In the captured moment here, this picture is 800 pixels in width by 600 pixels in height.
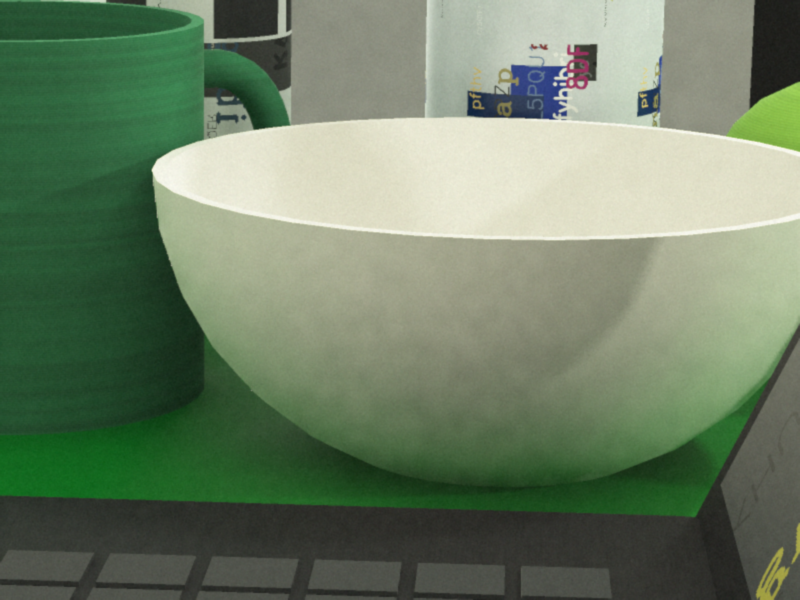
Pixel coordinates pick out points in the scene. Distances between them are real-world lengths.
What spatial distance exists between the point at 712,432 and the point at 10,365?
0.549 feet

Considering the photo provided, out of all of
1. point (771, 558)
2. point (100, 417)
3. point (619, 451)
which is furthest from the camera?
point (100, 417)

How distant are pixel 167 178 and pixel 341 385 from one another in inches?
2.66

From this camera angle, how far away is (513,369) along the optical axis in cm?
49.7

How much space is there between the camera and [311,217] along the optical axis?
0.621 m

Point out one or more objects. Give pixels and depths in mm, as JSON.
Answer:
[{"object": "bowl", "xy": [490, 312], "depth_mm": 489}]

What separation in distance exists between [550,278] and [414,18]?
3092 millimetres

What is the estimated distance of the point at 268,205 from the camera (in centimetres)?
61.1

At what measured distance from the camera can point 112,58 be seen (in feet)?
1.852

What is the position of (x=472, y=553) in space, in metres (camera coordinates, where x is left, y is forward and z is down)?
(-0.014, 0.460, 0.048)

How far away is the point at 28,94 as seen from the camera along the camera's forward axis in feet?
1.832

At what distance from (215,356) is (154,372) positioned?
0.206 feet

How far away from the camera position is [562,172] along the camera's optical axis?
0.635 metres

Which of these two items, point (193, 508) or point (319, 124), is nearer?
point (193, 508)

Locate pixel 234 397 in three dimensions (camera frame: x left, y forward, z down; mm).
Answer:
(41, 612, 24)

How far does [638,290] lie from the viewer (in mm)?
491

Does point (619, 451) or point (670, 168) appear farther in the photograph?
point (670, 168)

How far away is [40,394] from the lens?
574mm
